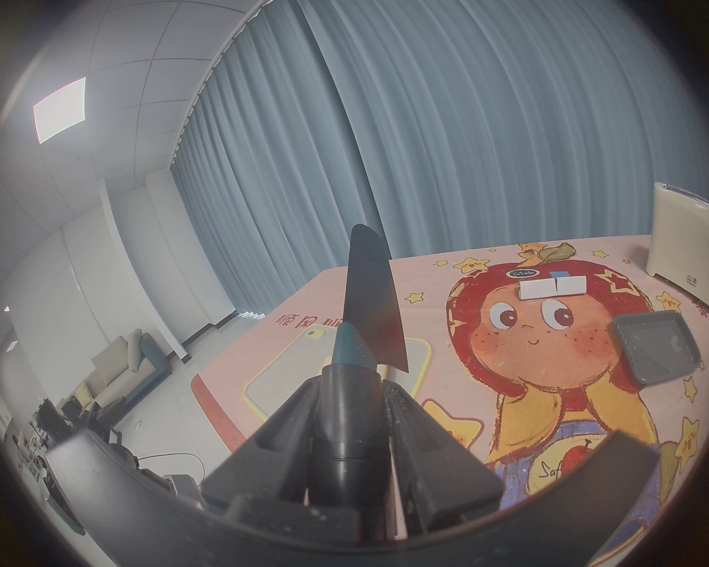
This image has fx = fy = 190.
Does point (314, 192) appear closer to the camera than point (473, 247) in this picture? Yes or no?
No.
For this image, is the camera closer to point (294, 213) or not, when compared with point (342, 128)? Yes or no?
No.
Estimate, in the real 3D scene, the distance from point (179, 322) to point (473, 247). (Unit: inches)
148.2
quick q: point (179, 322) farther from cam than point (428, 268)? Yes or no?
Yes.
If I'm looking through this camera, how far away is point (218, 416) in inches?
9.0
